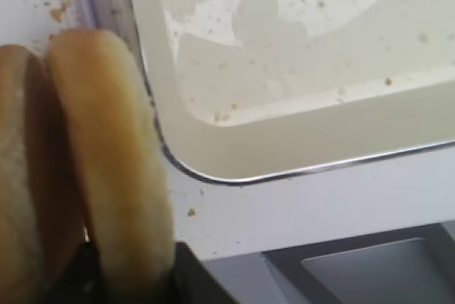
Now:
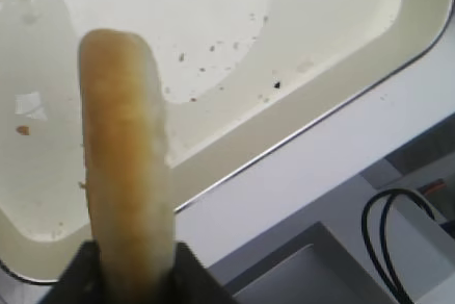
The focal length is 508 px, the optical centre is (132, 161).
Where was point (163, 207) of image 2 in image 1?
moved
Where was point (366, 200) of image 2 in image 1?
out of view
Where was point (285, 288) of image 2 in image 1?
[373, 274]
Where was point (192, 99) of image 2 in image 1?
out of view
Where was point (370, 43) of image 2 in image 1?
out of view
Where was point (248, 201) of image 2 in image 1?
out of view
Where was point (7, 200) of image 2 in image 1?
[185, 45]
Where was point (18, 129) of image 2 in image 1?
out of view
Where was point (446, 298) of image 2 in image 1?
out of view
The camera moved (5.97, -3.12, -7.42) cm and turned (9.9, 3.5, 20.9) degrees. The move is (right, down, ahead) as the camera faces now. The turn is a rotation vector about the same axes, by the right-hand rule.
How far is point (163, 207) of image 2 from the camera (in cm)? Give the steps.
In image 1: it moved, so can't triangulate
Estimated depth ≈ 10.1 cm
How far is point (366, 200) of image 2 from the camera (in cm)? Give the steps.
In image 1: out of view, so can't triangulate
Estimated depth ≈ 53.2 cm
